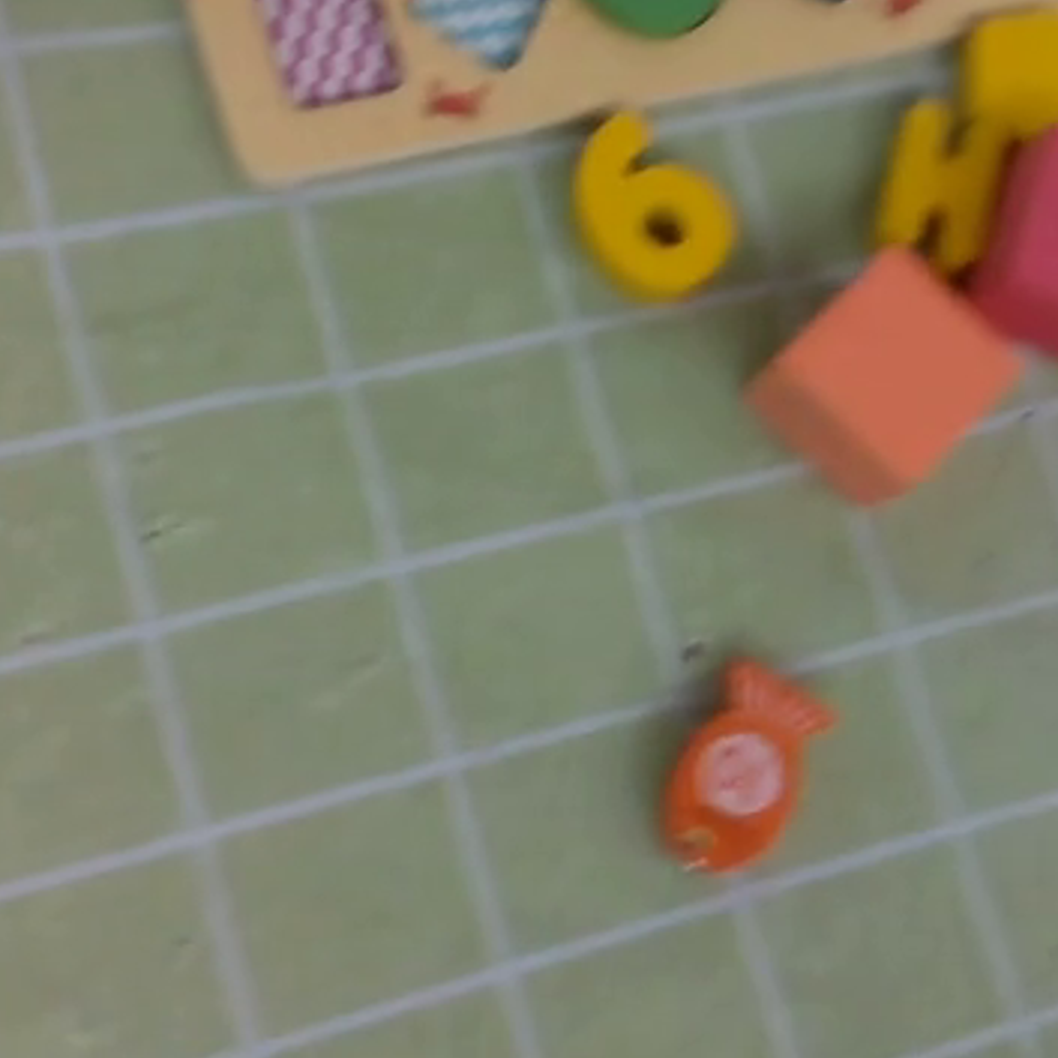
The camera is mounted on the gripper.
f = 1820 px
1. If the orange fish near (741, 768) slid sideways at a constant speed, which way, left or right, would get it out of the photo sooner?
A) right
B) left
A
2. If a hand at the photo's centre retreats from the orange fish, does it go left or right?
A) left
B) right
A
